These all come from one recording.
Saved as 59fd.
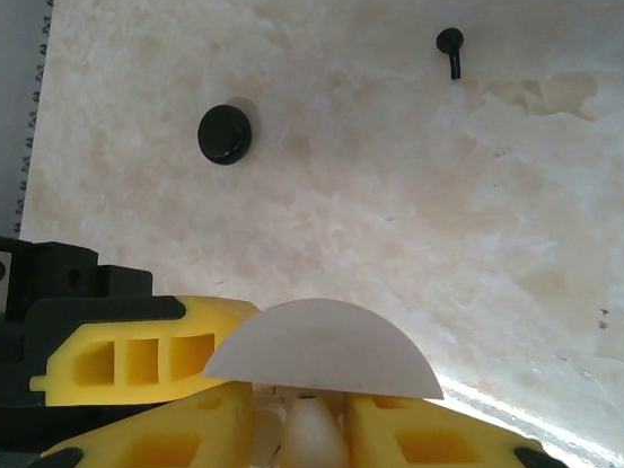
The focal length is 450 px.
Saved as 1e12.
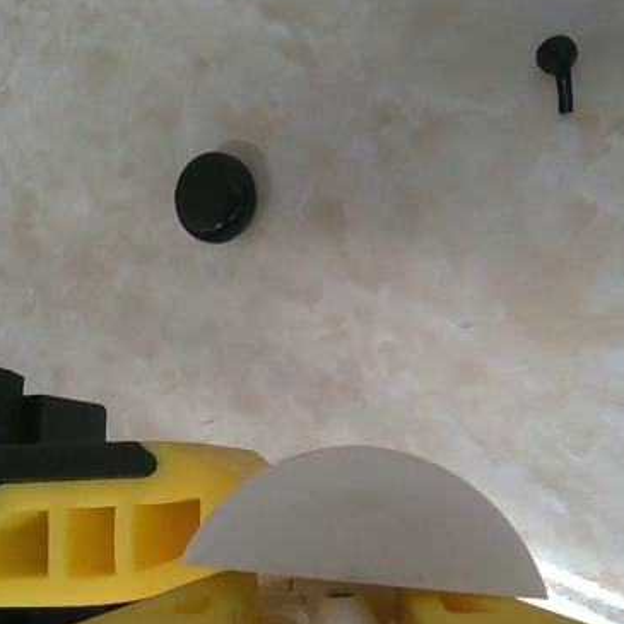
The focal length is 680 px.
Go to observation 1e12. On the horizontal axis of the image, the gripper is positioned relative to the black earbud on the left.
